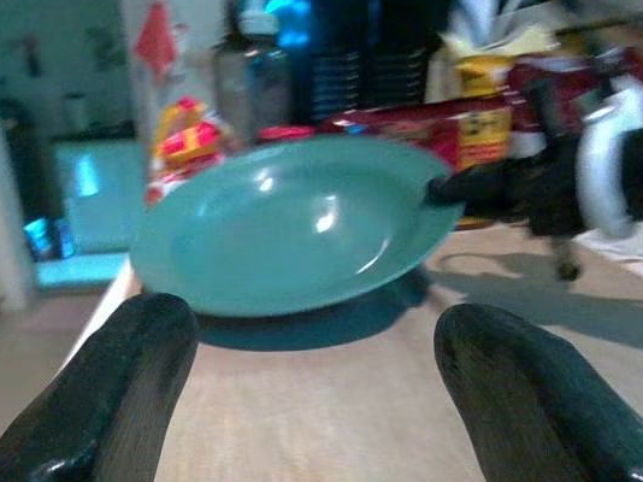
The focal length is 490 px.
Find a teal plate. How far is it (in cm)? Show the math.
Pixel: (300, 225)
Endpoints: (131, 259), (424, 201)
Apparent size = √((424 - 131)² + (259 - 201)²) = 299 px
Real size ≈ 20.1 cm
Distance from the camera = focal length × real size / apparent size = 490 × 20.1 / 299 = 32.9 cm
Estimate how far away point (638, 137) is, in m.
0.22
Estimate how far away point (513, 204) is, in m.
0.27
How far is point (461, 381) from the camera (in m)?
0.09
